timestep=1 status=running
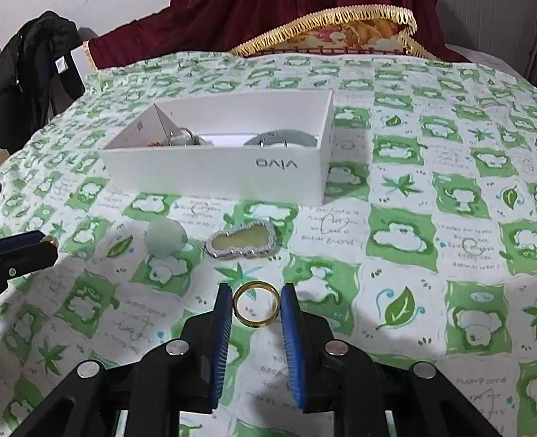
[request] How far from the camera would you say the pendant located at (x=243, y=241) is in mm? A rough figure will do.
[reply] 177
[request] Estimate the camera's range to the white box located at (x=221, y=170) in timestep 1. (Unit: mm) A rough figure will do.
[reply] 193
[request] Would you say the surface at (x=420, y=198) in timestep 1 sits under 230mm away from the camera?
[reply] Yes
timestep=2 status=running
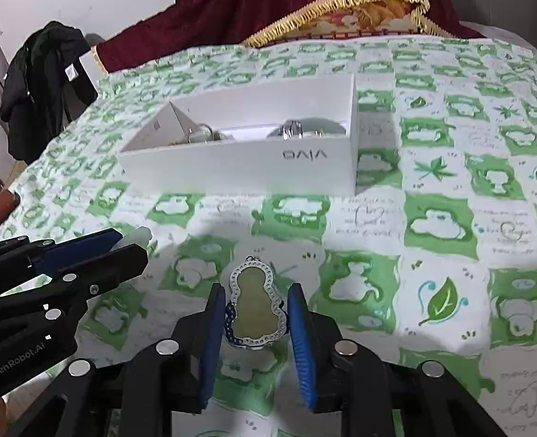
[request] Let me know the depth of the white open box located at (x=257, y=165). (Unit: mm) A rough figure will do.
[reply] 183
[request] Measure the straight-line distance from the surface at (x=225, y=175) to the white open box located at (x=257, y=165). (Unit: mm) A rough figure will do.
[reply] 27
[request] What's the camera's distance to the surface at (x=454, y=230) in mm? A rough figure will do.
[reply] 141
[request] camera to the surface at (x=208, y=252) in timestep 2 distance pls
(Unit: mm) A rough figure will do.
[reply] 178
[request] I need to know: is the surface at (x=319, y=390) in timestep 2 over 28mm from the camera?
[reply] Yes
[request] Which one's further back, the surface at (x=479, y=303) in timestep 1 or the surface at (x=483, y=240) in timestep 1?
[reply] surface at (x=483, y=240) in timestep 1
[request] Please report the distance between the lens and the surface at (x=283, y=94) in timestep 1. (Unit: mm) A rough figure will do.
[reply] 235
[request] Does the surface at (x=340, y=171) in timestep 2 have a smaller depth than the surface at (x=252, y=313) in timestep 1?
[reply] No
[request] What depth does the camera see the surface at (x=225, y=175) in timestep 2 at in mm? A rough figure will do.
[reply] 197
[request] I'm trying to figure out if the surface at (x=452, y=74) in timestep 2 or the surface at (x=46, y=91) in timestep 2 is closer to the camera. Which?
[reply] surface at (x=452, y=74) in timestep 2
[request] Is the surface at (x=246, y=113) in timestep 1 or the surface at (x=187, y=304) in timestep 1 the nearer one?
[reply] surface at (x=187, y=304) in timestep 1
